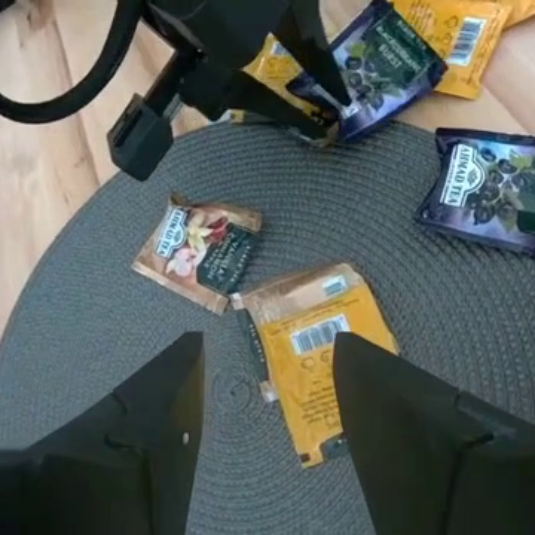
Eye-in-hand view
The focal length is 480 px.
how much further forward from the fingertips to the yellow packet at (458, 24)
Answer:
22.4 cm
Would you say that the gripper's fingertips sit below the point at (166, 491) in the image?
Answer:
no
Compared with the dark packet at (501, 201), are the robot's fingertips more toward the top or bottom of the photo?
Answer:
bottom
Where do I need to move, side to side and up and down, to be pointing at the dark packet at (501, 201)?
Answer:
12.5 cm right, 0.4 cm up
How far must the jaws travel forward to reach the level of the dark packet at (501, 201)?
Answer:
13.9 cm
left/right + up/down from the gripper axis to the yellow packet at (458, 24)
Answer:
12.8 cm right, 9.3 cm up
